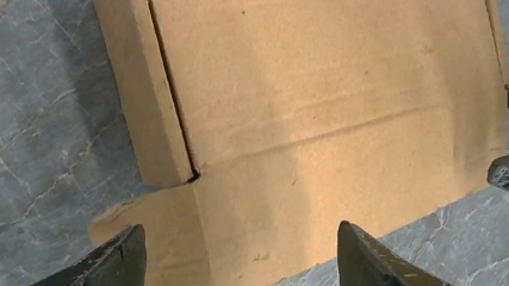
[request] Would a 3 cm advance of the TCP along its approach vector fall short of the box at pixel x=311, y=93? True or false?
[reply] True
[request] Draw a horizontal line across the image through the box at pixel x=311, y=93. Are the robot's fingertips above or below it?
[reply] Below
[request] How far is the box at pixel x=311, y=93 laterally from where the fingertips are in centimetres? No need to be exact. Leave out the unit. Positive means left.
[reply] -3
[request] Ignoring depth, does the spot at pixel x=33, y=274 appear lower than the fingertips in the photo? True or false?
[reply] True
